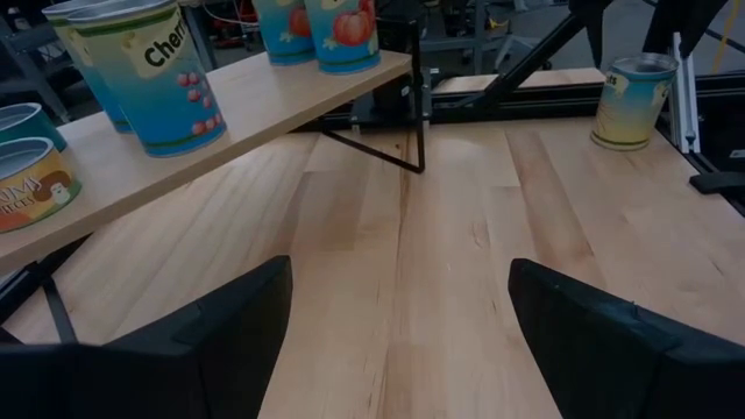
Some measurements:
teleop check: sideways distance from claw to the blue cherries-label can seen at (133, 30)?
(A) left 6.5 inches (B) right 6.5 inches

(A)

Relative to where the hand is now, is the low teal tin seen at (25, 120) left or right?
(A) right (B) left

(B)

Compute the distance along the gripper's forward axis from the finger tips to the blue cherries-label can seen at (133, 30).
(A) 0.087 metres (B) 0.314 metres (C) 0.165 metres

(C)

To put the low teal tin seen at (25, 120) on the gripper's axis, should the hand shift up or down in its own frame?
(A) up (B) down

(A)

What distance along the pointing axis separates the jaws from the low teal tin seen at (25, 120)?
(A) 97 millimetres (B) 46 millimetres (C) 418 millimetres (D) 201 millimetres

(D)

